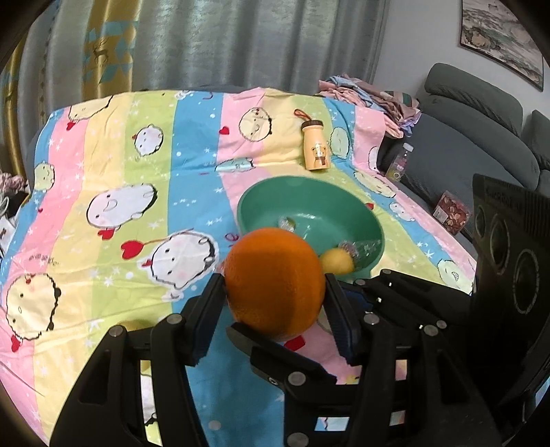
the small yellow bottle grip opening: 6.7 cm.
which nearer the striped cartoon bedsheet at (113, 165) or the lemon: The lemon.
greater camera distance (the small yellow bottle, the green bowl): The small yellow bottle.
